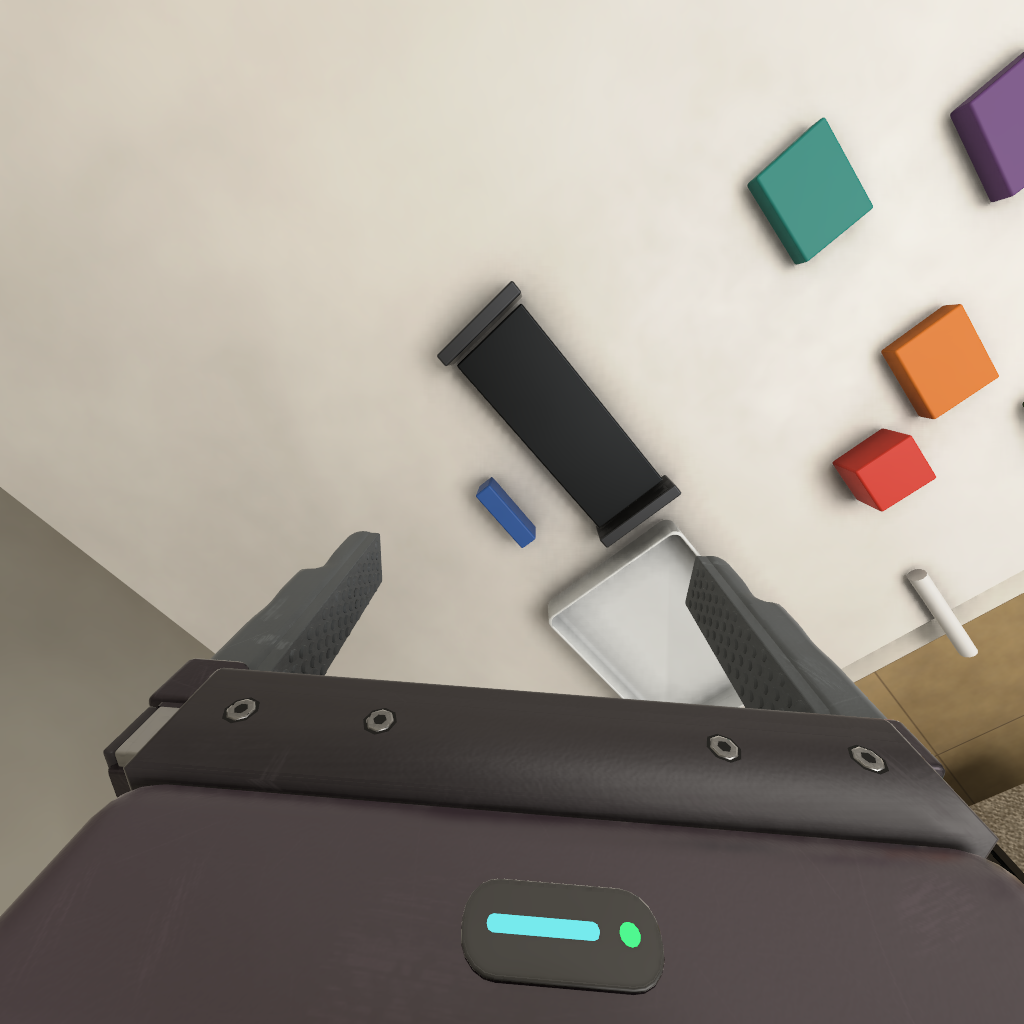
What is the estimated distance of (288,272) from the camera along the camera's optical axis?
388 millimetres

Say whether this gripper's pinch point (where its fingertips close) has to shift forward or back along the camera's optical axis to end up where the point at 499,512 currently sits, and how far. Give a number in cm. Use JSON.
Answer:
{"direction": "forward", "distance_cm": 26.3}

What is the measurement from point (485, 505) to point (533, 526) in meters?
0.059

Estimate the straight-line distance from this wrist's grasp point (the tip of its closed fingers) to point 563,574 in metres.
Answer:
0.323

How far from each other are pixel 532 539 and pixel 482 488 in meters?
0.069

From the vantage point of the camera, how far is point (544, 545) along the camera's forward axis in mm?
468

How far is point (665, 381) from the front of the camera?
405mm

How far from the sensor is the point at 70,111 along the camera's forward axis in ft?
1.163

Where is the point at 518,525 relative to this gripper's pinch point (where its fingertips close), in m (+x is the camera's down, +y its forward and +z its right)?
(-0.007, 0.267, -0.002)

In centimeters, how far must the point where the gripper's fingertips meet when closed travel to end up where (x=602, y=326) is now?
30.0

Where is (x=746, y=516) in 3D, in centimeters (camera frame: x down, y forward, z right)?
(0.4, 44.6, 23.3)

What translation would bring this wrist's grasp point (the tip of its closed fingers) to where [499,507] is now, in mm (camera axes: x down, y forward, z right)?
(-25, 261, -20)

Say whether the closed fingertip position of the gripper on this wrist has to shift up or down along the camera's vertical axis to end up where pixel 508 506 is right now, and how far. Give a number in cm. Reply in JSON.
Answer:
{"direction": "up", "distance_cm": 2.6}

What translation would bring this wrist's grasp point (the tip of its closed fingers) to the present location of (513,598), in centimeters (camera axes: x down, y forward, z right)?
(7.4, 33.0, -0.7)

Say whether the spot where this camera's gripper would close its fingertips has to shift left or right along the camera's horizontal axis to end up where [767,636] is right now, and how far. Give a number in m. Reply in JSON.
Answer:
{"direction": "right", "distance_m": 0.057}

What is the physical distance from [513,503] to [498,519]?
0.027 meters

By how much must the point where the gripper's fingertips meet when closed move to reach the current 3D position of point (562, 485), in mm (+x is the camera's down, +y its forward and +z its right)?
(-45, 259, 39)

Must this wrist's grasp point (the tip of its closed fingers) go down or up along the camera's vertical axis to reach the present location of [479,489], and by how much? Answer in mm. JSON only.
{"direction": "up", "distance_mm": 42}

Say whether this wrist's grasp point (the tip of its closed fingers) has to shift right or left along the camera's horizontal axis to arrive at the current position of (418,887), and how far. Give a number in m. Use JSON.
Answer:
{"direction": "left", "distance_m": 0.018}

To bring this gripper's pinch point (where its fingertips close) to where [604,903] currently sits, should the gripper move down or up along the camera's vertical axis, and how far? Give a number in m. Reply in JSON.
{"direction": "down", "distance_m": 0.019}
